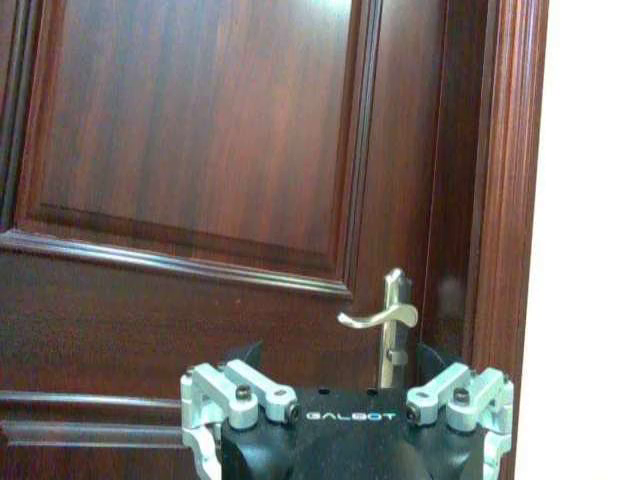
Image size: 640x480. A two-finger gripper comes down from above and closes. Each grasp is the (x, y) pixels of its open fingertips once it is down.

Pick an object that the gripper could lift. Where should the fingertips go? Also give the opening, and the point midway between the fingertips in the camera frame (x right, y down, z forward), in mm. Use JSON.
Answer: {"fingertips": [[370, 297], [370, 331]], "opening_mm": 35, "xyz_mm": [61, 74, 451]}

